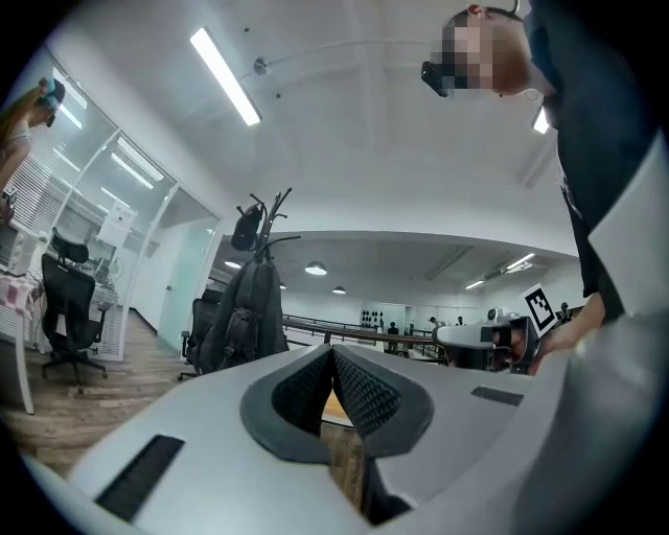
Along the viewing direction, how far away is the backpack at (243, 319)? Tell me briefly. The depth is 49cm.
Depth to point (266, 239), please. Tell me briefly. Estimated at 80cm.
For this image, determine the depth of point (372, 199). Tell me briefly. The depth is 204cm.
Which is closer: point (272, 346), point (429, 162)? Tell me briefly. Point (272, 346) is closest.
